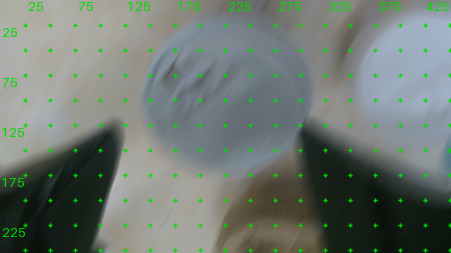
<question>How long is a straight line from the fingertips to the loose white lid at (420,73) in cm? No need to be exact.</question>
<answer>roughly 17 centimeters</answer>
